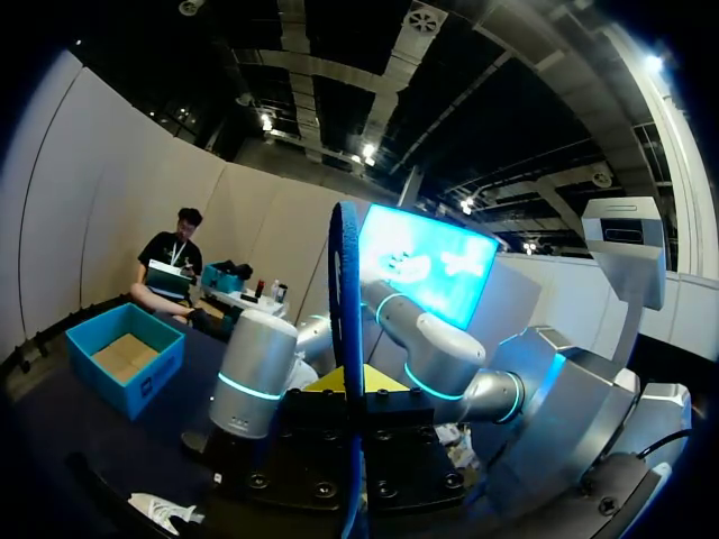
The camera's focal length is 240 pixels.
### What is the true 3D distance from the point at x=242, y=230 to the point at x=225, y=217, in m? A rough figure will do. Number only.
0.30

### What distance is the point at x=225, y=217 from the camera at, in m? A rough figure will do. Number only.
2.34

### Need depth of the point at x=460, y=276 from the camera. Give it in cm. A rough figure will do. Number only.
149

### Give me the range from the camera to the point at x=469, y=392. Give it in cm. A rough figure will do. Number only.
36

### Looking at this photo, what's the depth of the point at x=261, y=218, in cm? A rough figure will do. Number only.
232

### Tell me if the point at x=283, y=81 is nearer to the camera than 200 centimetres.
No

